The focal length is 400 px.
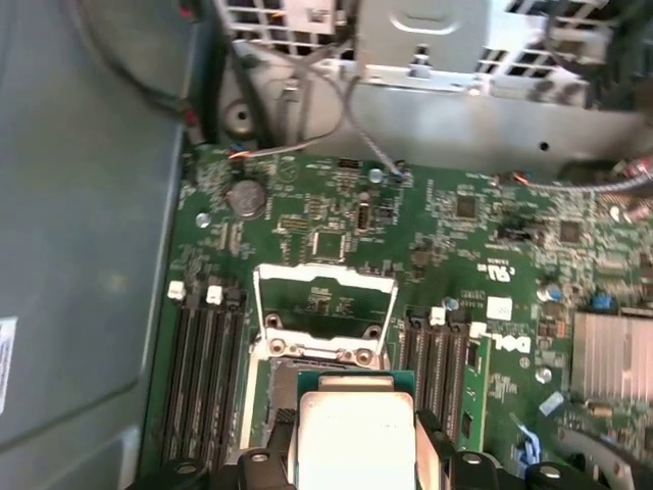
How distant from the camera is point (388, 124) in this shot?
246 millimetres

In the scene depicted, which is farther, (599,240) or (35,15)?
(599,240)

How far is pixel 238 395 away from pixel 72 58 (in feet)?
0.558

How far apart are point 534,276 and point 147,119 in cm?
21.6

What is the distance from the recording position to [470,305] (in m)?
0.220

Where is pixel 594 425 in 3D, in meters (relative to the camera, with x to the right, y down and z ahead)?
(0.142, 0.093, 0.212)

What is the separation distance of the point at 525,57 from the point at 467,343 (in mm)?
159

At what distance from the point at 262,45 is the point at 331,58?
41 millimetres

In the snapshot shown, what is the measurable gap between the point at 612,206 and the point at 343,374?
0.184 meters

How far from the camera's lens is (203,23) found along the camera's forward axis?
0.791 ft

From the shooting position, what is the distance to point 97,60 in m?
0.143

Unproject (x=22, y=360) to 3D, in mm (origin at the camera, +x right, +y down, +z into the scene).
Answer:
(-99, 36, 130)

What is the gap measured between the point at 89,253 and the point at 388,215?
146 millimetres

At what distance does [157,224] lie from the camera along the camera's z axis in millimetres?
215

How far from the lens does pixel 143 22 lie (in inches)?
7.00

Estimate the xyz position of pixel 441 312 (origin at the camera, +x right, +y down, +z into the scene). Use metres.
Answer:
(0.057, 0.031, 0.202)

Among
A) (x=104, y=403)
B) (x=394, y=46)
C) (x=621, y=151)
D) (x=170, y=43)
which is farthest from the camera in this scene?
(x=621, y=151)

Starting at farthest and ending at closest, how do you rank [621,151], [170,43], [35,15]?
[621,151] > [170,43] > [35,15]

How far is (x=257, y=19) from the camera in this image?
0.213m

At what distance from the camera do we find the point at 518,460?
0.208 meters

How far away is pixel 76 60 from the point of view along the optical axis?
0.139m

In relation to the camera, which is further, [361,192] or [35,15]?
[361,192]

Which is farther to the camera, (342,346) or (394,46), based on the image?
(342,346)
